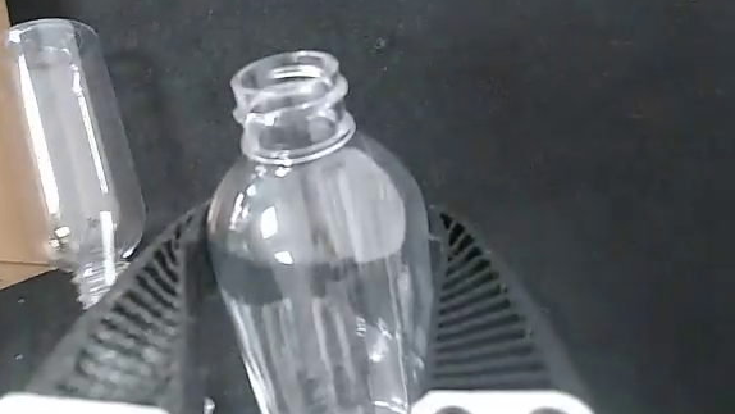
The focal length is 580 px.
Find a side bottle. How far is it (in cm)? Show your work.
Pixel: (71, 160)
Edges: (36, 168), (129, 149)
Apparent span = √((129 - 36)² + (168 - 149)²) = 95 px
Physical span ≈ 3.6 cm
Depth = focal length × physical span / apparent span = 580 × 3.6 / 95 = 22.0 cm
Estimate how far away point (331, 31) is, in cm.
24.3
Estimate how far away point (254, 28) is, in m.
0.250
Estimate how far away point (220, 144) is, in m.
0.241
